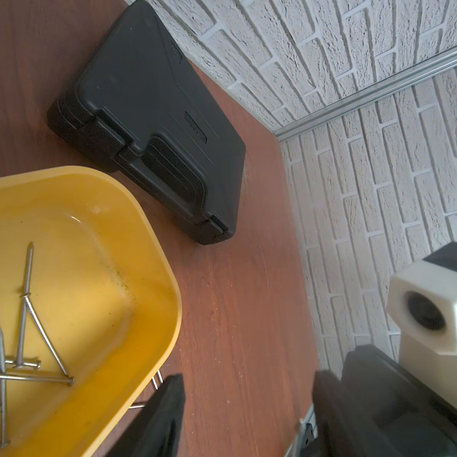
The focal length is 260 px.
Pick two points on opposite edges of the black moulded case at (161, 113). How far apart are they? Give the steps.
Real size ≈ 22.8 cm
Opposite edges: (89, 59), (242, 175)
Size in pixels = √((242 − 89)² + (175 − 59)²) = 192 px
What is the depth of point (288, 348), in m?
0.585
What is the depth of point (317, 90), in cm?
69.4
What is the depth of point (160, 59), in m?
0.295
